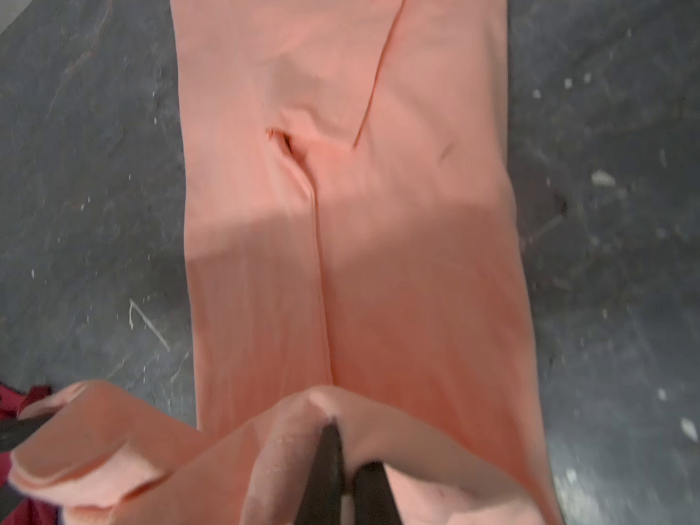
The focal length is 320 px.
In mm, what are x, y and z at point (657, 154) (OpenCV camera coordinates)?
(134, -44, 137)

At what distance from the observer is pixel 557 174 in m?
0.153

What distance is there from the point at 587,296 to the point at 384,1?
0.623 feet

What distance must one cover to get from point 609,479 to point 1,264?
2.159 feet

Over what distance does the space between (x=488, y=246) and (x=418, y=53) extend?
112 millimetres

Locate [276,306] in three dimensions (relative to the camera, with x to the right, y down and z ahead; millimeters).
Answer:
(-51, 29, 220)

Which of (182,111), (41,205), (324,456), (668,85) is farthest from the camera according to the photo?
(41,205)

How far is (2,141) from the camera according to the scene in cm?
43.6

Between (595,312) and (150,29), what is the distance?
1.318 ft

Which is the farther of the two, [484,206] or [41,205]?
[41,205]

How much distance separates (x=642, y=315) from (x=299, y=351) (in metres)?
0.179

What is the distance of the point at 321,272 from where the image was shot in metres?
0.204

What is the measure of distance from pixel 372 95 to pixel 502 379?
0.547 feet

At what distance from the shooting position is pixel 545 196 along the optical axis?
0.510ft

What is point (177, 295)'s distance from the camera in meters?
0.271

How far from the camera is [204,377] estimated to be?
0.829 ft

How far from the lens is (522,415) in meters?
0.155

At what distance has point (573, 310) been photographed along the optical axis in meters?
0.149

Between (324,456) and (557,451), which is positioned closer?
(324,456)

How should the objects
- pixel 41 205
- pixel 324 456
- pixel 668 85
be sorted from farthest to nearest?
pixel 41 205 → pixel 668 85 → pixel 324 456

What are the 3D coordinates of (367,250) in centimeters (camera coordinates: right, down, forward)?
(1.0, -0.7, 19.1)

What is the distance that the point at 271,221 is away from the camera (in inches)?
8.78

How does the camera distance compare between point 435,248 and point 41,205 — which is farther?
point 41,205
